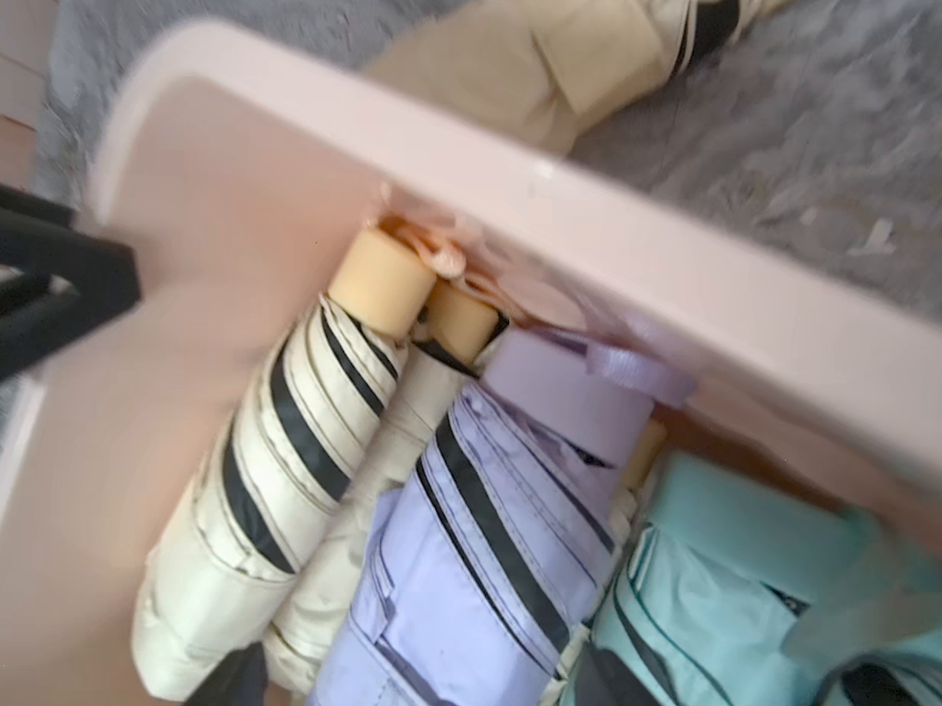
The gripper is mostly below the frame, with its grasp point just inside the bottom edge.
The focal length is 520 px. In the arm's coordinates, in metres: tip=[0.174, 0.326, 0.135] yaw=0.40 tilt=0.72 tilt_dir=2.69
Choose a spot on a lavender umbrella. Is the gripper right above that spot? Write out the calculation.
Lavender umbrella: pixel (475, 503)
Where the gripper would land: (509, 604)
Gap right in the image: about -0.010 m
Gap up in the image: about 0.023 m
Image right, in the arm's axes = (cos(yaw), sin(yaw)) = (cos(0.40), sin(0.40)) = (0.921, 0.389)
Image up, in the arm's axes = (-sin(yaw), cos(yaw)) = (-0.389, 0.921)
Move = gap right * image right + gap up * image up = -0.010 * (0.921, 0.389) + 0.023 * (-0.389, 0.921) = (-0.018, 0.017) m
New position = tip + move = (0.174, 0.326) + (-0.018, 0.017) = (0.156, 0.343) m
Length of the move = sqrt((-0.018)^2 + 0.017^2) = 0.025 m
Lined up (within 0.02 m)? 0.025 >= 0.02, so no
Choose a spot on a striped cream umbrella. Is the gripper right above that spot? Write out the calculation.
Striped cream umbrella: pixel (275, 470)
Where the gripper would land: (509, 604)
Gap right in the image: about -0.065 m
Gap up in the image: about 0.029 m
Image right, in the arm's axes = (cos(yaw), sin(yaw)) = (cos(0.40), sin(0.40)) = (0.921, 0.389)
Image up, in the arm's axes = (-sin(yaw), cos(yaw)) = (-0.389, 0.921)
Move = gap right * image right + gap up * image up = -0.065 * (0.921, 0.389) + 0.029 * (-0.389, 0.921) = (-0.071, 0.001) m
New position = tip + move = (0.174, 0.326) + (-0.071, 0.001) = (0.103, 0.327) m
Length of the move = sqrt((-0.071)^2 + 0.001^2) = 0.071 m
Lined up (within 0.02 m)? 0.071 >= 0.02, so no
